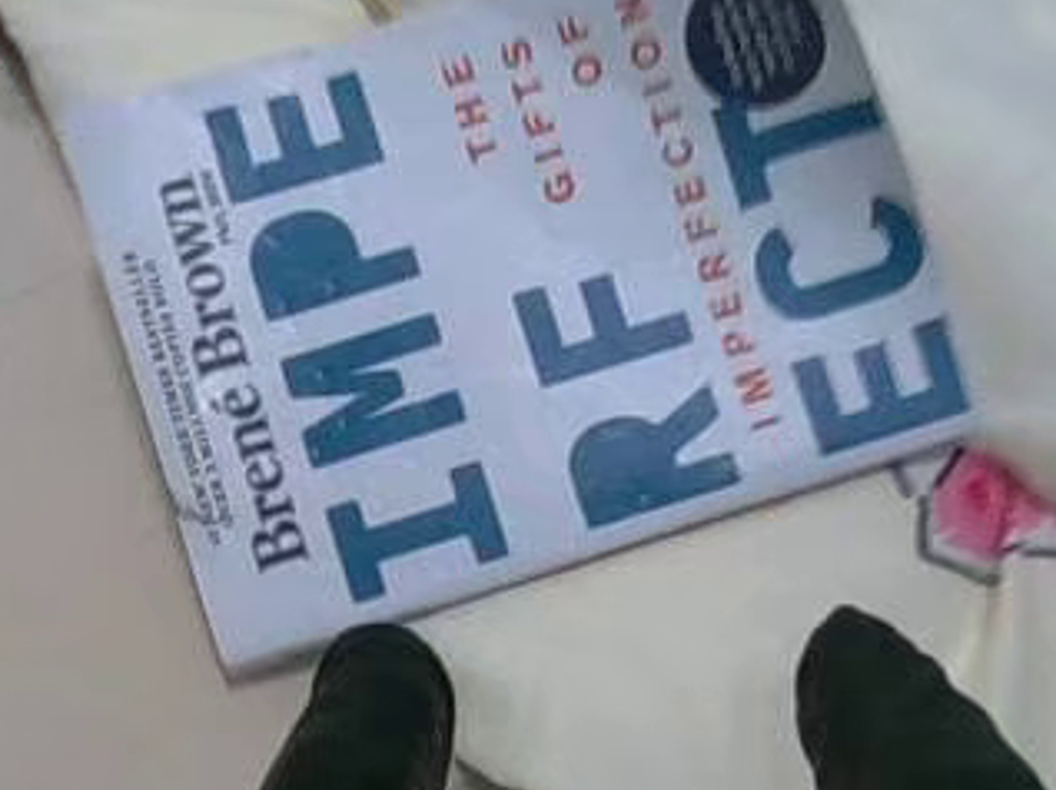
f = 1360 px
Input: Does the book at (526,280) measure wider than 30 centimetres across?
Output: no
